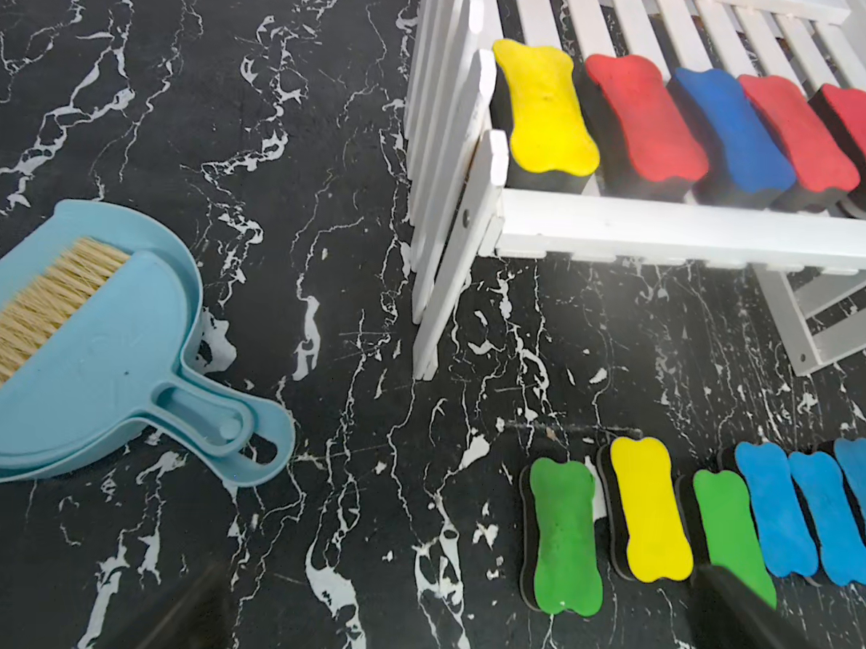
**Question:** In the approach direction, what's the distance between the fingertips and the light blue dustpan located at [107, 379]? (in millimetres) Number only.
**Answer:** 140

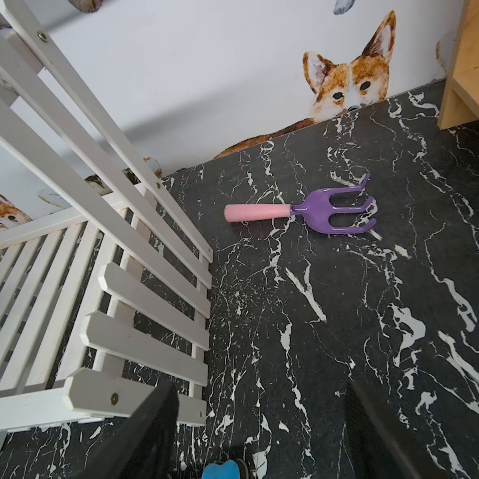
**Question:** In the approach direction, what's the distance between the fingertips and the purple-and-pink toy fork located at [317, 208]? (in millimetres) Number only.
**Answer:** 286

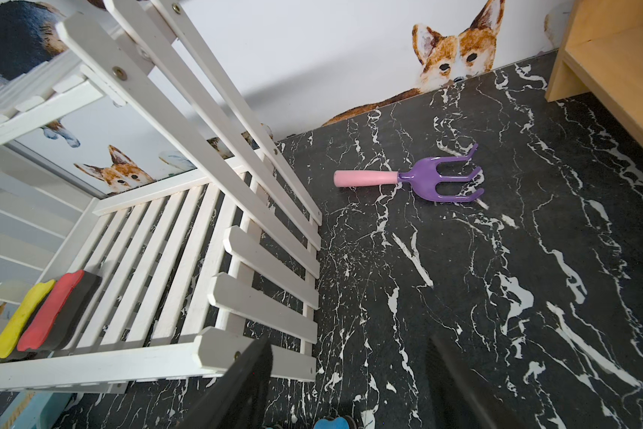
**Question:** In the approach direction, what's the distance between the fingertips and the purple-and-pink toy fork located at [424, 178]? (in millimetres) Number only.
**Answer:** 273

